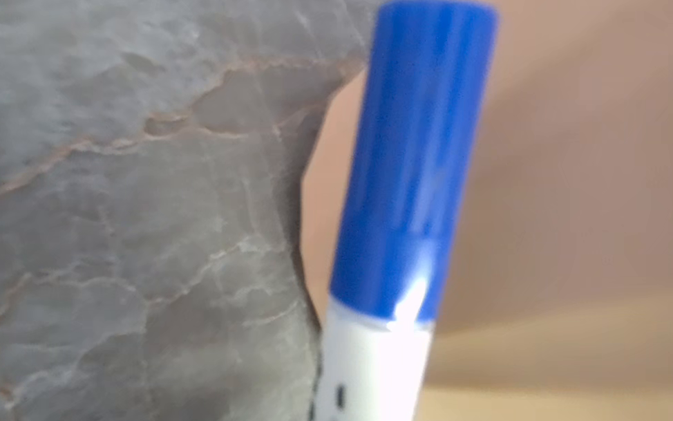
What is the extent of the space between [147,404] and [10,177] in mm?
53

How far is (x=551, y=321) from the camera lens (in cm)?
6.8

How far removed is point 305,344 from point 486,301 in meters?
0.061

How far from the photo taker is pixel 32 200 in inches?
3.28

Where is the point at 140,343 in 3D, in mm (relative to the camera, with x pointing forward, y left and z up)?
(95, 43, -27)

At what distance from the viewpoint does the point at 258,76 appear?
0.124 metres

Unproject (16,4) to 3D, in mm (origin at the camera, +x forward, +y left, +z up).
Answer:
(85, 65, 40)

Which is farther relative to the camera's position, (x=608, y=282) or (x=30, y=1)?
(x=30, y=1)

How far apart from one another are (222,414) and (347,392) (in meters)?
0.057

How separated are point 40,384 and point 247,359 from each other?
4.8 centimetres

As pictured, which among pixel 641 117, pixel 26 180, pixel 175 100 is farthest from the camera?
pixel 175 100

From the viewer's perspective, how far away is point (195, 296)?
0.346 feet

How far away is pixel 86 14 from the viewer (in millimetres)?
94

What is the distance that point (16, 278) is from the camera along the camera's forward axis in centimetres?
8.0

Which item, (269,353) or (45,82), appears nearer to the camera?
(45,82)

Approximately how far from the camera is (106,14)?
0.319 feet

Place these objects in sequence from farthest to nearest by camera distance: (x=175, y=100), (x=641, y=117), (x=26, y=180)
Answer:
(x=175, y=100)
(x=26, y=180)
(x=641, y=117)

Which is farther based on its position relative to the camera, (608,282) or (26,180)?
(26,180)

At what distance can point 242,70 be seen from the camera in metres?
0.120

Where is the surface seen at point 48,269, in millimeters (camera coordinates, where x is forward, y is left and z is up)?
(84, 58, -11)

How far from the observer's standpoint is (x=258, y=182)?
12.1cm

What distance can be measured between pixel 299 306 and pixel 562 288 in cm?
7.2

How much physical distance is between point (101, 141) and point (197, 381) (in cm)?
5.6
